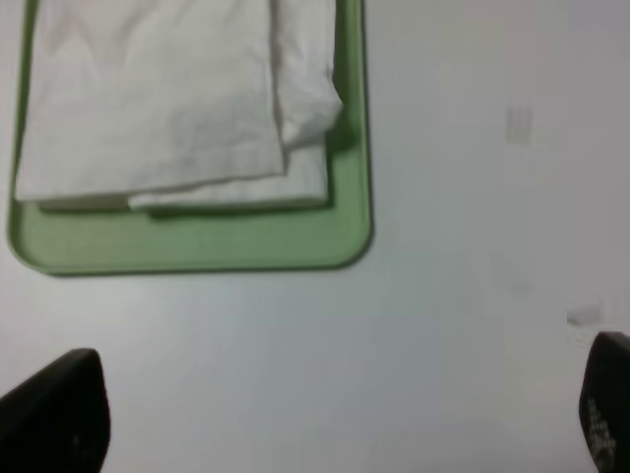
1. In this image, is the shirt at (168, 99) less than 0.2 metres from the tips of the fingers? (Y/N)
N
